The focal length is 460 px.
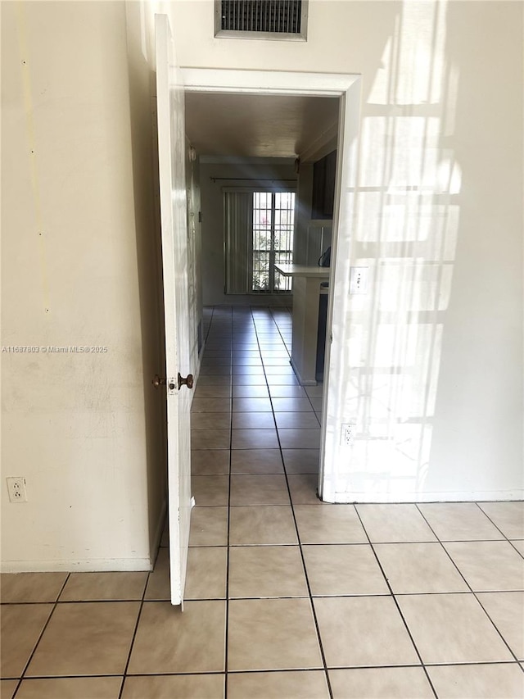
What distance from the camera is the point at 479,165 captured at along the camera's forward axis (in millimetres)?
2100

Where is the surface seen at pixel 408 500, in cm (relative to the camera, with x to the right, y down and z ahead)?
(78, 81, 248)

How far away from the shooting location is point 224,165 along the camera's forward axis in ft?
24.5

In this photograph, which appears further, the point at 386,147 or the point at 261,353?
the point at 261,353

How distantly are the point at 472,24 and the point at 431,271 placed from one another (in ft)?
3.39

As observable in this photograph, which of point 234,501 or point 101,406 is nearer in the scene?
point 101,406

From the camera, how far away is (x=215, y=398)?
3.82 metres

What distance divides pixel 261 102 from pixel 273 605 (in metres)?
2.70

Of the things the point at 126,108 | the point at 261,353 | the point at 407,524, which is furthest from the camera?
the point at 261,353

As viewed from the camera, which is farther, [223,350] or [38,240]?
[223,350]

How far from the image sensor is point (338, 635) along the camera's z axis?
1669 millimetres

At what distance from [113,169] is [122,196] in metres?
0.09

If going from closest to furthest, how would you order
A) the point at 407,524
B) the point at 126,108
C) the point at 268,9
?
the point at 126,108 → the point at 268,9 → the point at 407,524

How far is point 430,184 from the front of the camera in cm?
211

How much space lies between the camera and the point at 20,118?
5.07 feet

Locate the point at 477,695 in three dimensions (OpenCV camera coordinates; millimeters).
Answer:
(684, 1095, 1465)

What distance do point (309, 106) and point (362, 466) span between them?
2.22 m

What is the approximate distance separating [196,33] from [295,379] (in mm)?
2990

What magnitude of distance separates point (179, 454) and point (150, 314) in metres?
0.61

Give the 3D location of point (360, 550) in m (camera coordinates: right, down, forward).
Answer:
(0.45, 0.92, 2.11)

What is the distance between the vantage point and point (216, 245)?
783 centimetres

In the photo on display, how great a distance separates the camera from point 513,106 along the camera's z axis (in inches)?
80.5

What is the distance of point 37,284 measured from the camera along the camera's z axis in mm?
1673
